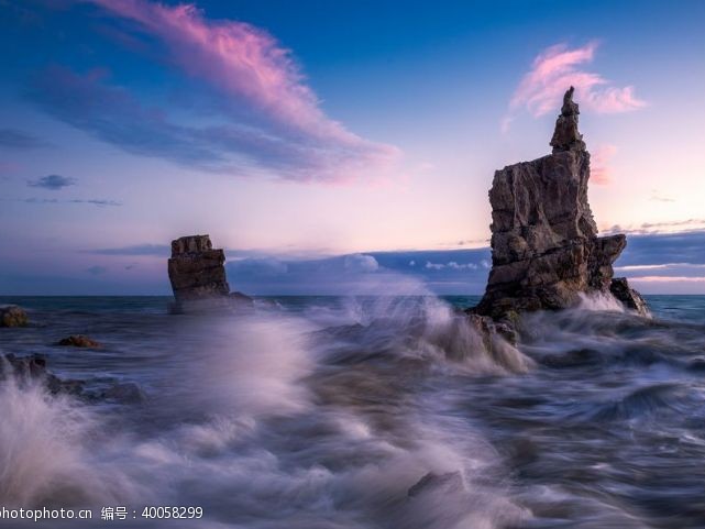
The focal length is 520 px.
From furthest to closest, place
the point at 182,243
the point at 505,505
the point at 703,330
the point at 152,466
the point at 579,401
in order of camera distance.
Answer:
the point at 182,243, the point at 703,330, the point at 579,401, the point at 152,466, the point at 505,505

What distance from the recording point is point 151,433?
7308 mm

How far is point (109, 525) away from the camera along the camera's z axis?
15.3ft

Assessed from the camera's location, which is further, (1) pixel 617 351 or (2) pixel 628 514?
(1) pixel 617 351

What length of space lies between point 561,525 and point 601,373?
1043cm

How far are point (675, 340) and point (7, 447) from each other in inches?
833

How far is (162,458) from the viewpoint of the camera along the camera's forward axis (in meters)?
6.35

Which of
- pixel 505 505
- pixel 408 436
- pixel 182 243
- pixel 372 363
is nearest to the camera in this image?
pixel 505 505

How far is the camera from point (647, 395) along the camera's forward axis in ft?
33.4

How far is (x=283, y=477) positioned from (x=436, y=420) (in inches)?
139

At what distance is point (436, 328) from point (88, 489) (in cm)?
1190

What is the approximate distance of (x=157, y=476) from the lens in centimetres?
582

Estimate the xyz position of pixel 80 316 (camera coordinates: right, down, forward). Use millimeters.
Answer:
(-23466, 4481, 45748)

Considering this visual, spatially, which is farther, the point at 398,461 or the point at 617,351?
the point at 617,351

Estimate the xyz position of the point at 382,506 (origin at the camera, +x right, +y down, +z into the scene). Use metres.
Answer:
(0.30, 2.42, 5.18)

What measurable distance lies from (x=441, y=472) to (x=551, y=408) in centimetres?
482

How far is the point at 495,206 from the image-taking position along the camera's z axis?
31.3 m

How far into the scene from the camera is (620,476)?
6.00 metres

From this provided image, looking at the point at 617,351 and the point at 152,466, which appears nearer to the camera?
the point at 152,466

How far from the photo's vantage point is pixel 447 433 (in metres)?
7.92

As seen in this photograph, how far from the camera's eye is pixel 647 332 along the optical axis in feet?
70.3

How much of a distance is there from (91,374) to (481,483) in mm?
10690

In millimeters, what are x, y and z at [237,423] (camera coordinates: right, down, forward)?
(-1728, 2396, 7859)
